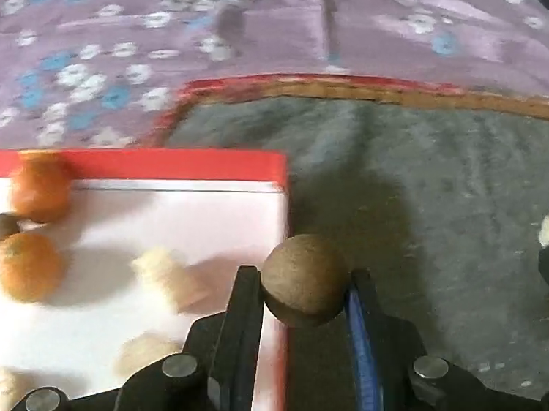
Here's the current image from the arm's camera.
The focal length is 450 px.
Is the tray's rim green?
No, the tray's rim is red.
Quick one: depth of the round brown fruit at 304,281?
10.6 centimetres or so.
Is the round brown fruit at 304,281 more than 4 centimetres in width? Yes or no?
no
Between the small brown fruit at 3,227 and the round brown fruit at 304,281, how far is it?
Around 16.8 centimetres.
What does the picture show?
A gripper holds a round brown object beside a red-rimmed white tray with orange fruits and pale pieces, on a grey cloth with a purple floral fabric behind.
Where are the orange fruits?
In the red-rimmed white tray
